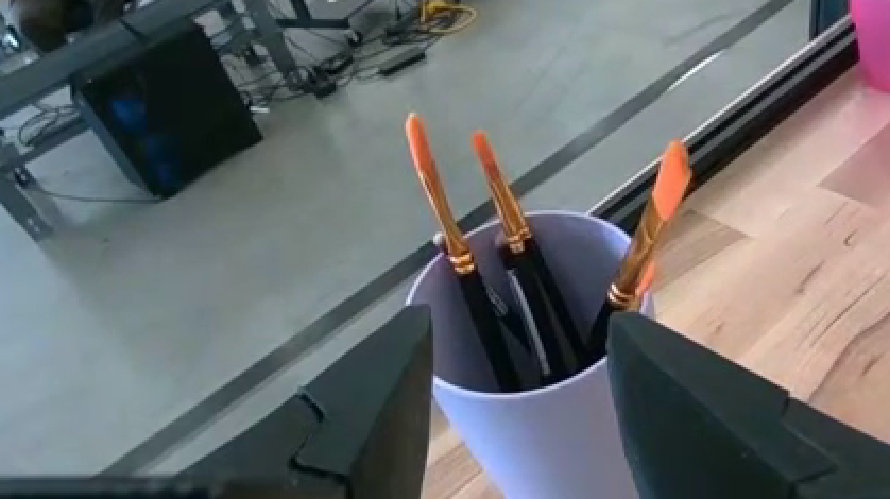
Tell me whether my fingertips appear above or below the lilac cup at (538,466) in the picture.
above
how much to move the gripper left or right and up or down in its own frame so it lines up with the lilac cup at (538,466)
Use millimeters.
right: 14, down: 86
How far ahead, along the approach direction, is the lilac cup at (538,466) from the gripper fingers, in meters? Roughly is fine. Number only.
0.07
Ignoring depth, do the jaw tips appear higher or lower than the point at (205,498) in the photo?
higher
